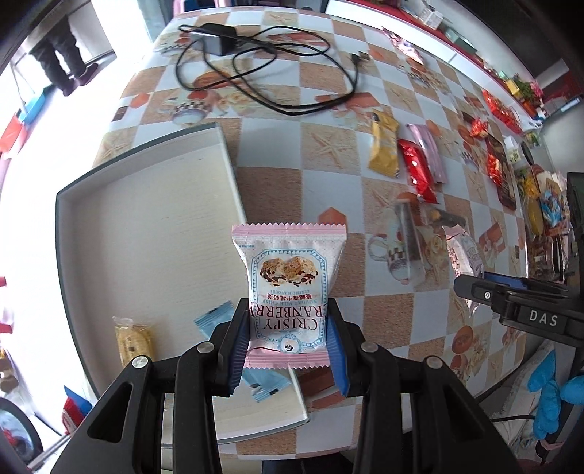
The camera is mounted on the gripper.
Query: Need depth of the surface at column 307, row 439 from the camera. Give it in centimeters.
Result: 18.4
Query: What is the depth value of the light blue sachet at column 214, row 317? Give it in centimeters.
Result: 17.7
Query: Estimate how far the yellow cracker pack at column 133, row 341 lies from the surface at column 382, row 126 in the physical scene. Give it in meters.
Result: 0.351
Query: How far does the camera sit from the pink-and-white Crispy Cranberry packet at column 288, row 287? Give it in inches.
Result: 4.0
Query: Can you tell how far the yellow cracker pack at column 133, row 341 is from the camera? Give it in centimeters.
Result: 15.7
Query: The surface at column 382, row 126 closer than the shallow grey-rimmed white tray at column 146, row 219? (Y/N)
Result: N
